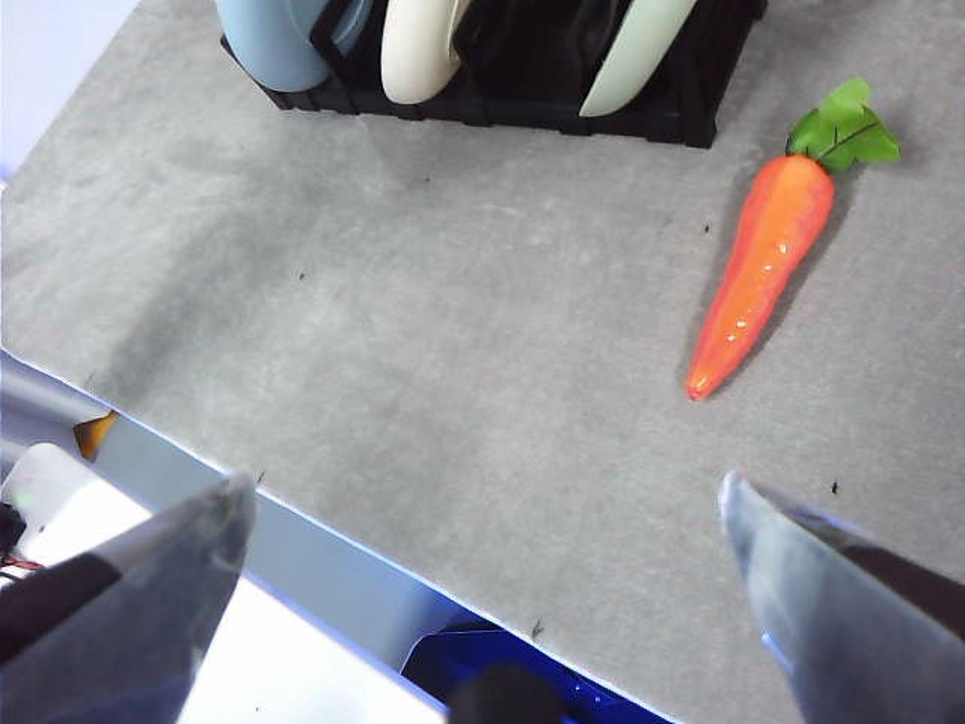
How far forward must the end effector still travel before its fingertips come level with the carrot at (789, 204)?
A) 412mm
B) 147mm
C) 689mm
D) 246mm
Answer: D
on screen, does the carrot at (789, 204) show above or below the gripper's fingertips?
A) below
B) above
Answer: B
